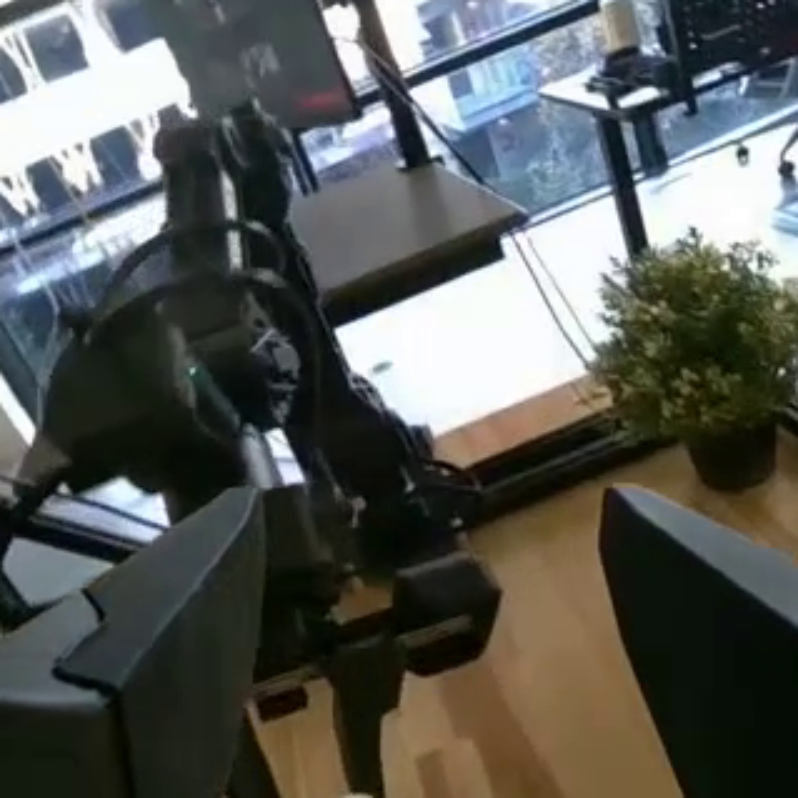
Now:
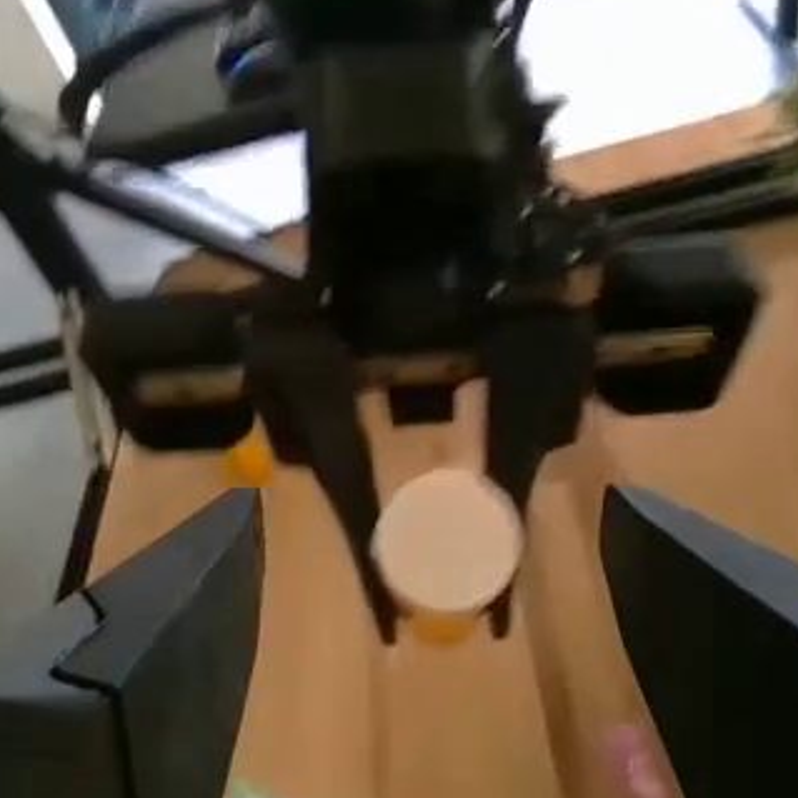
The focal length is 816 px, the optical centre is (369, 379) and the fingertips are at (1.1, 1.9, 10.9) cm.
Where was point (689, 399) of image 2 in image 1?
[465, 655]
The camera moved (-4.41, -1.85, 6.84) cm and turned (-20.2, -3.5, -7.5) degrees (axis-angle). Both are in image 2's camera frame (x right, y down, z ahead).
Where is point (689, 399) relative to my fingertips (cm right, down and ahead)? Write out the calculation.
Same point in image 1: (465, 655)
Lens distortion: small
Without the rotation = (465, 655) rotated by (20.2, 3.5, 7.5) degrees = (493, 372)
Parallax in x = 493 - 689 = -196 px
Pixels from centre = 493 - 369 = 124 px
Depth = (focal length · move right - pixels from centre · move ahead) / parallax = (816 · (-4.41) - 124 · 6.84) / (-196) = (-3598.56 - 848.16) / (-196) = -4446.72 / (-196) = 22.7 cm
Right of the camera = (x - centre x) · depth / focal length = (689 - 369) · 22.7 / 816 = 8.9 cm
Down from the camera = (y - centre y) · depth / focal length = (399 - 379) · 22.7 / 816 = 0.6 cm
Offset = (right, down, depth) - fingertips = (8.9, 0.6, 22.7) - (1.1, 1.9, 10.9) = (7.8, -1.3, 11.8) cm
Between the fingers? no
